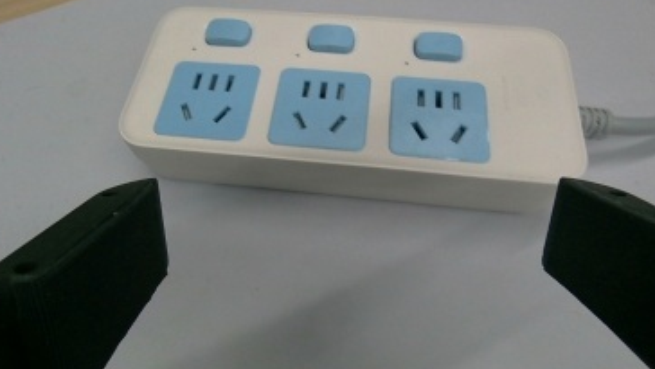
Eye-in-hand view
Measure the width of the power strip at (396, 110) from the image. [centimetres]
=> 7.3 centimetres or so.
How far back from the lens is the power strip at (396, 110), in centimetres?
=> Around 13.9 centimetres.
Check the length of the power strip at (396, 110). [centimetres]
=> About 16.2 centimetres.
